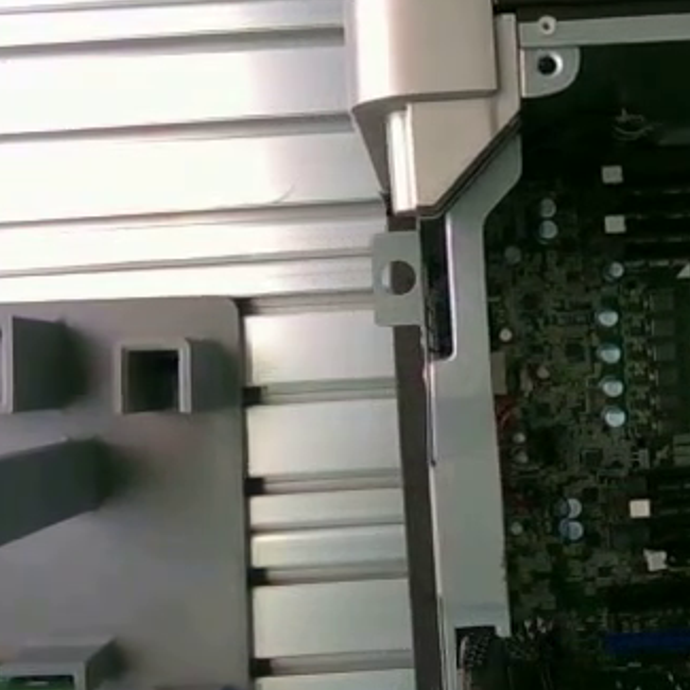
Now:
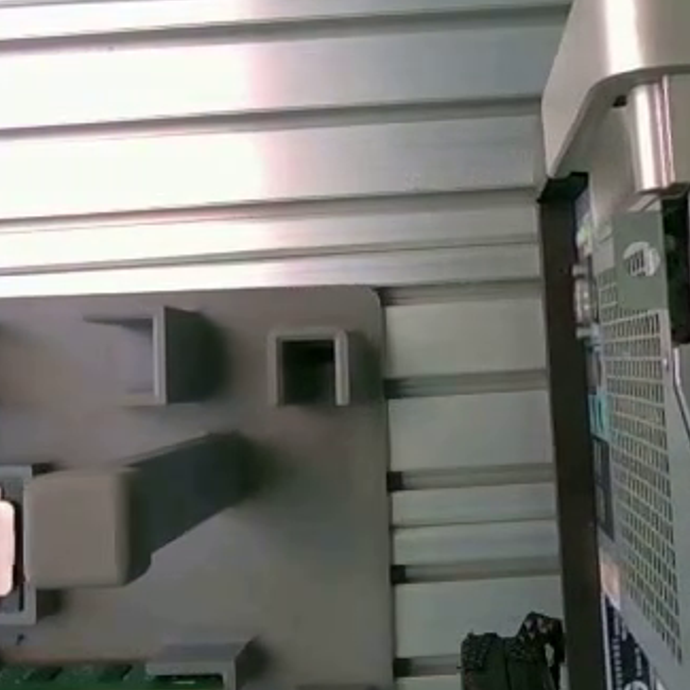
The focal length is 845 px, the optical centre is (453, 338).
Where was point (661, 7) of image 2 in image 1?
[404, 38]
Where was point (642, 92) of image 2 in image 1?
[394, 118]
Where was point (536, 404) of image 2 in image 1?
[391, 411]
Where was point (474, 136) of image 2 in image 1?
[331, 150]
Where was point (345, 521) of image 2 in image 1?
[202, 525]
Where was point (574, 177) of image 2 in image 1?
hidden
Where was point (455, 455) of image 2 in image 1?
[311, 461]
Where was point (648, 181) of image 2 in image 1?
[401, 203]
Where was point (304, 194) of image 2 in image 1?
[165, 206]
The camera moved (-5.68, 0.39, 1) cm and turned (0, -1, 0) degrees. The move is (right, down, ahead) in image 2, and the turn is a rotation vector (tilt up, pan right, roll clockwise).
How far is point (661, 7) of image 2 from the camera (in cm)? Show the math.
In image 1: (404, 38)
Lens distortion: small
With the camera's turn undone = (404, 38) rotated by (0, 1, 0) degrees = (419, 38)
Parallax in x = 419 - 661 = -242 px
Pixels from centre = 419 - 453 = -34 px
Depth = (focal length * move right - pixels from centre * move ahead) / parallax = (845 * (-5.68) - (-34) * 1) / (-242) = (-4799.6 - (-34)) / (-242) = -4765.6 / (-242) = 19.7 cm
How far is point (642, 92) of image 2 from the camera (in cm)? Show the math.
In image 1: (394, 118)
Lens distortion: small
With the camera's turn undone = (394, 118) rotated by (0, 1, 0) degrees = (409, 118)
Parallax in x = 409 - 642 = -233 px
Pixels from centre = 409 - 453 = -44 px
Depth = (focal length * move right - pixels from centre * move ahead) / parallax = (845 * (-5.68) - (-44) * 1) / (-233) = (-4799.6 - (-44)) / (-233) = -4755.6 / (-233) = 20.4 cm
